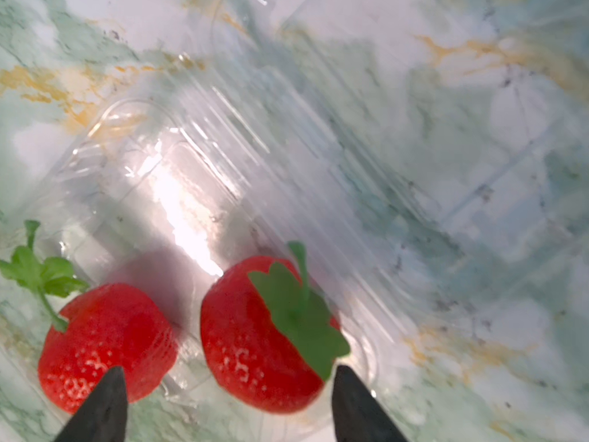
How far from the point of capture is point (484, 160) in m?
0.119

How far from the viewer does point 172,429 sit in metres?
0.155

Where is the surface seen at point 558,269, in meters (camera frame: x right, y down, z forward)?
(0.071, 0.011, 0.128)

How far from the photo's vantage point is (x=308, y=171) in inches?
4.78

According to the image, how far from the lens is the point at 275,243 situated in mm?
129

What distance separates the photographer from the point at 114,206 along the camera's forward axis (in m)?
0.128

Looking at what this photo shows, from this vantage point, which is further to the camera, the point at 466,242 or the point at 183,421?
the point at 183,421

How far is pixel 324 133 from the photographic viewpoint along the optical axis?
0.118 metres

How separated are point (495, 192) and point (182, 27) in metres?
0.102

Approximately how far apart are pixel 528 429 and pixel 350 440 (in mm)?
79

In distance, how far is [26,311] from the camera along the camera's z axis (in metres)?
0.145

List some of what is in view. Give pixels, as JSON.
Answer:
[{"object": "clear container", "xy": [169, 189]}]

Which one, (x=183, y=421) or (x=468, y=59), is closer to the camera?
(x=468, y=59)

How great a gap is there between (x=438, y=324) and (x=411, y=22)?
8.4cm

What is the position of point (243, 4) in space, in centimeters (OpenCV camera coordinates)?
(-1.5, -6.1, 10.7)

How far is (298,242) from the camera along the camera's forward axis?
0.129 metres

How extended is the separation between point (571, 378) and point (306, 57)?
0.385ft
